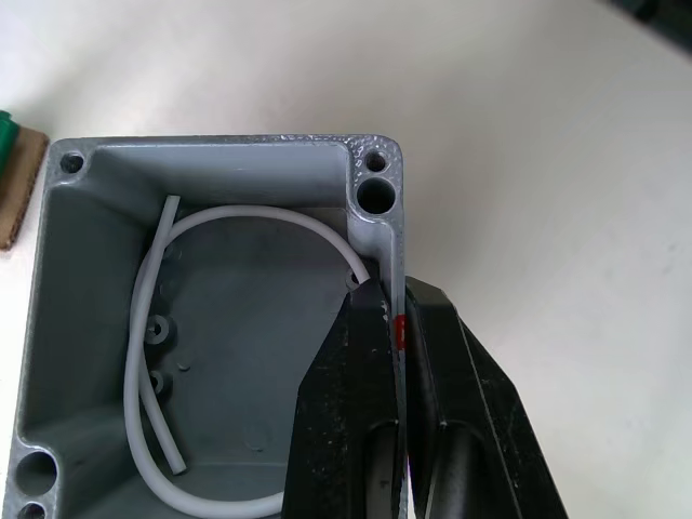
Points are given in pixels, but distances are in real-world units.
The direct distance between the spot at (482,195) and the spot at (399,165) works out to six centimetres.
In the depth comparison of the spot at (399,165) and the spot at (97,90), the closer one is the spot at (399,165).
The spot at (279,164) lies at roughly nine centimetres from the camera.
In camera coordinates, the spot at (193,164) has a depth of nine centimetres.
The camera depth at the spot at (387,317) is eight centimetres.
The spot at (482,195) lies at roughly fourteen centimetres from the camera.
The spot at (123,91) has a depth from the camera of fifteen centimetres.
A straight line from the spot at (387,317) to the spot at (193,164) would be five centimetres long.
